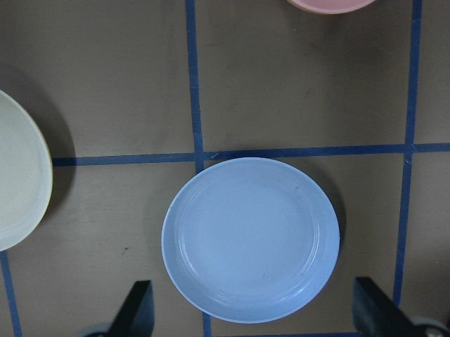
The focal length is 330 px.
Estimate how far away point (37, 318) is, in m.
0.419
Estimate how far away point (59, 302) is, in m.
0.414
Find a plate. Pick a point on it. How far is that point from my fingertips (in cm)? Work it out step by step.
Where the fingertips would meet: at (250, 286), depth ≈ 16.0 cm
Plate: at (250, 236), depth ≈ 38.9 cm
Ahead = object depth - fingertip depth = 38.9 - 16.0 = 22.9 cm
Right of the fingertips ≈ 1.7 cm
Down from the fingertips ≈ 2.4 cm
Distance = sqrt(ahead^2 + right^2 + down^2) = sqrt(22.9^2 + 1.7^2 + 2.4^2) = 23.1 cm
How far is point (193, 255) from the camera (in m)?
0.393
